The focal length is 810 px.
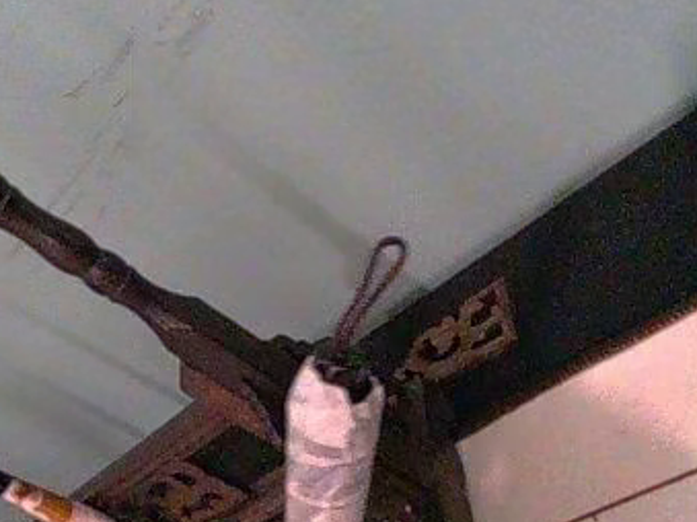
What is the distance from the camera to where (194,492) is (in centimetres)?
29.7

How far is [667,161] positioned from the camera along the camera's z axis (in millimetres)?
333

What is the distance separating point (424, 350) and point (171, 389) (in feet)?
0.525

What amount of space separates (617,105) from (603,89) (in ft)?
0.035

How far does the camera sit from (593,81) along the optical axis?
33.4 cm

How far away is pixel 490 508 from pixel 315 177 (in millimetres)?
155

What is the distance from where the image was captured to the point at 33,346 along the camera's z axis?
424 mm

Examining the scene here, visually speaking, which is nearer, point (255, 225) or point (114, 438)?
point (255, 225)

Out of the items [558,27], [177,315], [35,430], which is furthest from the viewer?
[35,430]

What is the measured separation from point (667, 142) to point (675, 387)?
0.374 ft

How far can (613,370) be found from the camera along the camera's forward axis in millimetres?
289

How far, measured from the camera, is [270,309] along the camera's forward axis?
41.0 cm

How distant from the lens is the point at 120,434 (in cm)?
47.8

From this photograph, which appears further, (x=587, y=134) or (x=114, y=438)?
(x=114, y=438)

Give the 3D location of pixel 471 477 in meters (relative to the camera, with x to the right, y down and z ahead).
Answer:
(0.046, 0.082, 0.309)

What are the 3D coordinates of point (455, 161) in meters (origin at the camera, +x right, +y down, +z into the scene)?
(0.045, -0.042, 0.356)

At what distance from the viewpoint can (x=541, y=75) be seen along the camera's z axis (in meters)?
0.332

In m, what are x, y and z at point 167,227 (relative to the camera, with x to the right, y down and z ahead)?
(-0.085, -0.016, 0.373)

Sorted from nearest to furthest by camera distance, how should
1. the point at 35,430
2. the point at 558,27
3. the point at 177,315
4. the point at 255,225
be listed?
the point at 177,315, the point at 558,27, the point at 255,225, the point at 35,430

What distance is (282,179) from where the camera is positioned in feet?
1.174

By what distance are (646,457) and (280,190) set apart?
183mm

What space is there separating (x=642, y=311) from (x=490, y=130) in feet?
0.319
